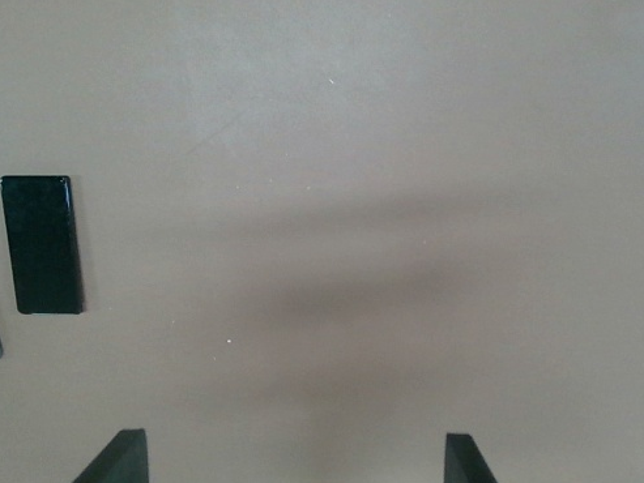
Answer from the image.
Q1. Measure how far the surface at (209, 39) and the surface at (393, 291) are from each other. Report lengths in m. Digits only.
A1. 0.34

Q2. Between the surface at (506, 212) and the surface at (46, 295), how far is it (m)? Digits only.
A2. 0.53

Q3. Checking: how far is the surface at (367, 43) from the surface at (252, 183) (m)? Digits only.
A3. 0.19

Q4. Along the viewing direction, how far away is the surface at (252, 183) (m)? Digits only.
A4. 0.56

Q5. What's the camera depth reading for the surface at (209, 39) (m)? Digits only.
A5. 0.53

